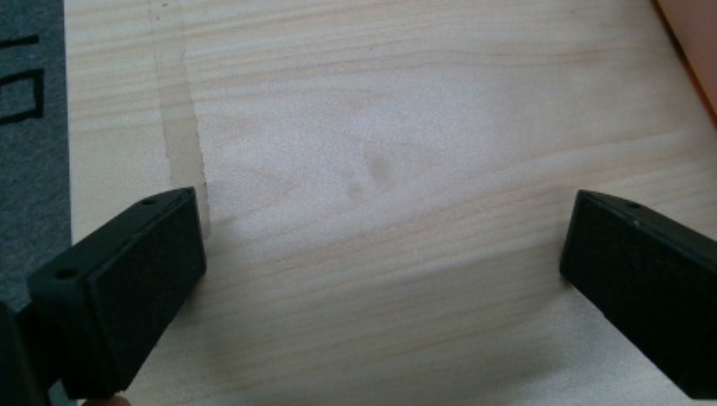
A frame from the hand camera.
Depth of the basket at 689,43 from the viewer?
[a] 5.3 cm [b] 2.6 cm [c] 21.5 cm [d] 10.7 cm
d
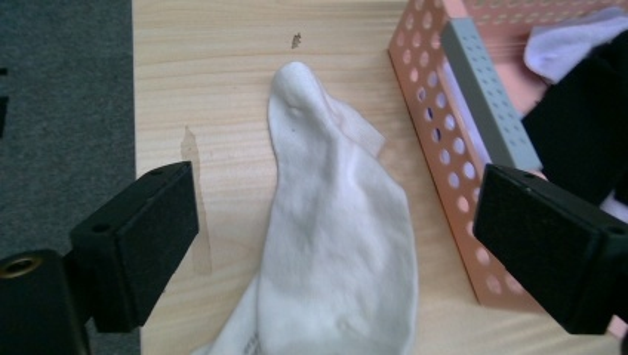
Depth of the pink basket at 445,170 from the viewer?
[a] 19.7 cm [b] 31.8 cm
a
